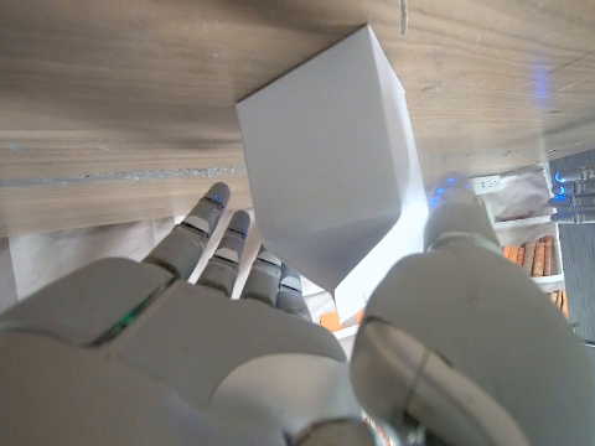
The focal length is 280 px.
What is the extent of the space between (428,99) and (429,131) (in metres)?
0.089

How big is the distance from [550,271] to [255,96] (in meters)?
1.065

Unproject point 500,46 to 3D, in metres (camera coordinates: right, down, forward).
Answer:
(0.109, -0.088, 0.155)

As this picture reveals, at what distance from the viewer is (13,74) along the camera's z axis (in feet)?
0.345

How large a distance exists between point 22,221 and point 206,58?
34.2 cm

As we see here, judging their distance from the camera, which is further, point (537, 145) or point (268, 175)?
point (537, 145)

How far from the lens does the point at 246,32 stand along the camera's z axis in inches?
4.29

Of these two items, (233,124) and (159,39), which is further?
(233,124)

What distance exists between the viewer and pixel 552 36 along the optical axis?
15.6 centimetres

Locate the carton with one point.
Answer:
(324, 148)

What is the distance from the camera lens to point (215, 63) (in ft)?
0.400

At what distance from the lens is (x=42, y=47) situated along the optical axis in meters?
0.097

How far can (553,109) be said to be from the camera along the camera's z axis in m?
0.291

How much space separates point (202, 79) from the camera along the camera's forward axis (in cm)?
13.1

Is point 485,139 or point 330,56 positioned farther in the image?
point 485,139

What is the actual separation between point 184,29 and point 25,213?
12.36 inches

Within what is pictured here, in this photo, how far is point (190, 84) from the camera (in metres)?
0.133

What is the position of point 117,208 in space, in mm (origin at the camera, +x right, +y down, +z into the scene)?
(-226, -16, 344)
